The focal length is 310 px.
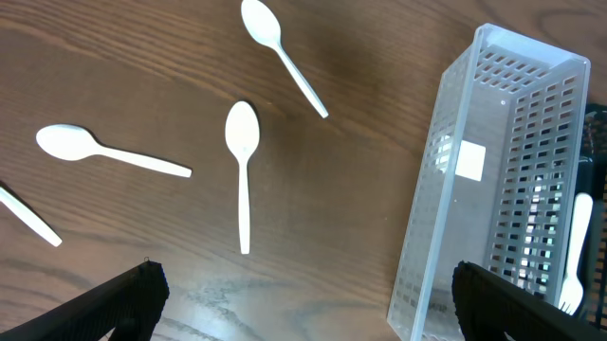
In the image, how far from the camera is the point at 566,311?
0.362 metres

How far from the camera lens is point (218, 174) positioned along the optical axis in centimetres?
34.7

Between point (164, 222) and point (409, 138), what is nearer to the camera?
point (164, 222)

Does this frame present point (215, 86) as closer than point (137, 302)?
No

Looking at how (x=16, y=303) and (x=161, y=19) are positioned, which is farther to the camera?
(x=161, y=19)

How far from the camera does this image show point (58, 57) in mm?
343

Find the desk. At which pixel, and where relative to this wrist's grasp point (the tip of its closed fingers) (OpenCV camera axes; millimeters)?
(113, 65), offset (-220, -154, 254)

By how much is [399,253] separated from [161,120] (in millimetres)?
313

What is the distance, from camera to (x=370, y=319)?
34.5 cm

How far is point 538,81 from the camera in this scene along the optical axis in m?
0.359

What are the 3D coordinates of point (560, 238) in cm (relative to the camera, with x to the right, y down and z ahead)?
(24.1, 6.4, 28.9)

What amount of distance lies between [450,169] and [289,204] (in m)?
0.172

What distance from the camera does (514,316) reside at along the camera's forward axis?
0.225ft

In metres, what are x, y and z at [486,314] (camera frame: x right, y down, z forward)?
(0.047, 0.037, 0.079)

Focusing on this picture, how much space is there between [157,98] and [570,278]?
1.748ft

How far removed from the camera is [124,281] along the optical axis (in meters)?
0.077

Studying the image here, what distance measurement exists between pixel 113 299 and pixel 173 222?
0.926 ft

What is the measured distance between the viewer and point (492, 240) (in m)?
0.365
